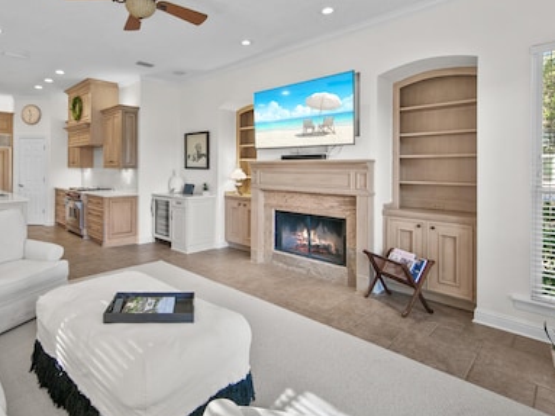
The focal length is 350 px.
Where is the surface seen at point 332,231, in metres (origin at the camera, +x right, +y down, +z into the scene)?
(0.58, 0.25, 4.50)

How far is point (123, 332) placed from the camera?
1.65m

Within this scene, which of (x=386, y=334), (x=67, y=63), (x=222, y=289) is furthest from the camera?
(x=67, y=63)

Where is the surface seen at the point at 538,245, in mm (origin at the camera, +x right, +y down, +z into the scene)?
(1924, 262, 3242)

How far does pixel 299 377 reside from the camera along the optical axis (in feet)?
7.77

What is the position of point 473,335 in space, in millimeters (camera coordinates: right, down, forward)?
(1462, 981, 3263)

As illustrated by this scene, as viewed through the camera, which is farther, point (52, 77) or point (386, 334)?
point (52, 77)

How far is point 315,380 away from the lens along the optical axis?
2362 mm

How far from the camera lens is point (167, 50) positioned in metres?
4.23

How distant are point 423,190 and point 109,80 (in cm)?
511

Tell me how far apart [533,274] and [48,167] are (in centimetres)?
796

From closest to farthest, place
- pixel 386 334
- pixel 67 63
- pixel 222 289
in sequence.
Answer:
pixel 386 334, pixel 222 289, pixel 67 63

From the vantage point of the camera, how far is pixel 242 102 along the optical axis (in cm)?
520

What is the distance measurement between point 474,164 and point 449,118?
523mm

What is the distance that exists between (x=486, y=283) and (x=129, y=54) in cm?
462

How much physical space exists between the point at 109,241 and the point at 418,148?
4504 mm

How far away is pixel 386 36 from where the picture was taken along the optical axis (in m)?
3.77

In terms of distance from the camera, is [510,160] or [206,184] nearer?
[510,160]

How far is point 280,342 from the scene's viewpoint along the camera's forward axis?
9.11ft

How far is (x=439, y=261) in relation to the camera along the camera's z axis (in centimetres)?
383

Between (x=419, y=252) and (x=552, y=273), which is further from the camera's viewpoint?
(x=419, y=252)

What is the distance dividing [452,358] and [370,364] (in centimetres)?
63

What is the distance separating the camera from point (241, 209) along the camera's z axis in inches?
216
